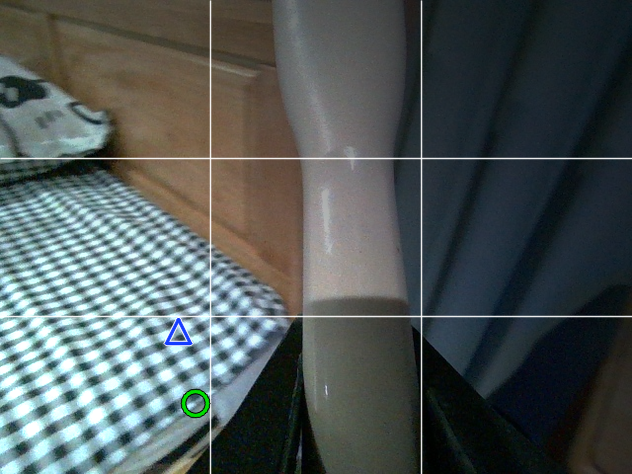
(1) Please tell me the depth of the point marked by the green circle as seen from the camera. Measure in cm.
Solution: 36.5 cm
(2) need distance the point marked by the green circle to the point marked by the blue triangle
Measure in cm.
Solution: 9.1 cm
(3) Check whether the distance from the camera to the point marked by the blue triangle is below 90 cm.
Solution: yep
